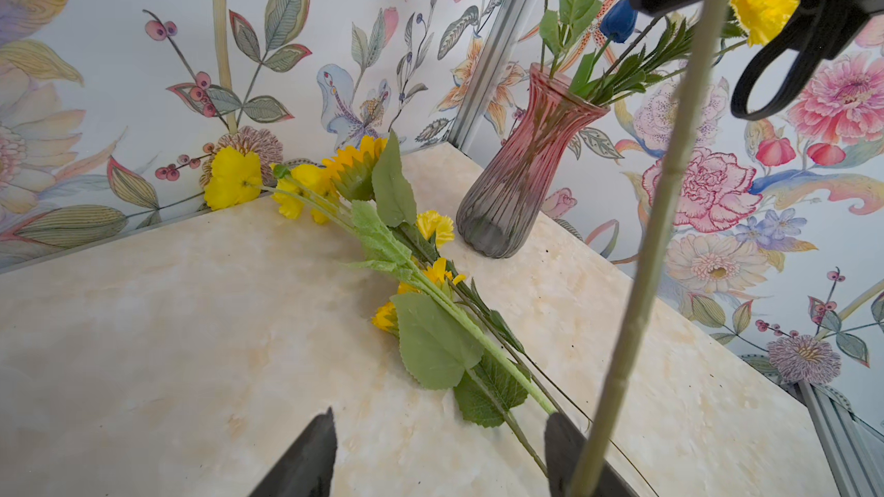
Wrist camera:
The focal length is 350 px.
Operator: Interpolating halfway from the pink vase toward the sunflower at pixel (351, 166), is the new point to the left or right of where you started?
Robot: Left.
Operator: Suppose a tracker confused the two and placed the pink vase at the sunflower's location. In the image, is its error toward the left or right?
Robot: Left.
